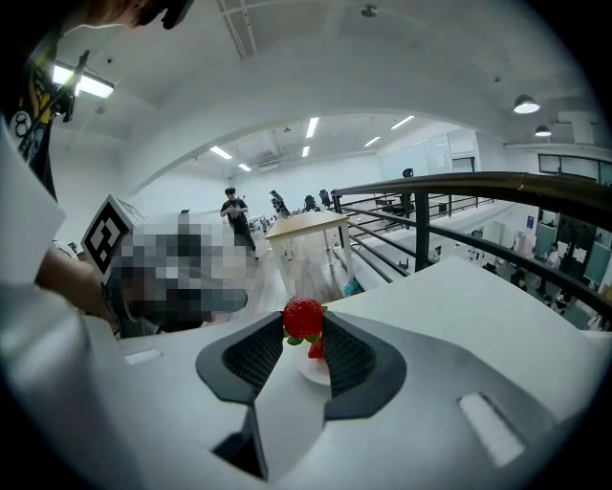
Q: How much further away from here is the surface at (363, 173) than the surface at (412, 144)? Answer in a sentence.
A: I'd say 1.53 metres.
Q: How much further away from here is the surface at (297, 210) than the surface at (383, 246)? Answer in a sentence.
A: I'd say 3.88 metres.
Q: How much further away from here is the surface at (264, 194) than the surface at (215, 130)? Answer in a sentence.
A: I'd say 4.15 metres.
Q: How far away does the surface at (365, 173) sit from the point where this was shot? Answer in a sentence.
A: I'd say 5.54 metres.
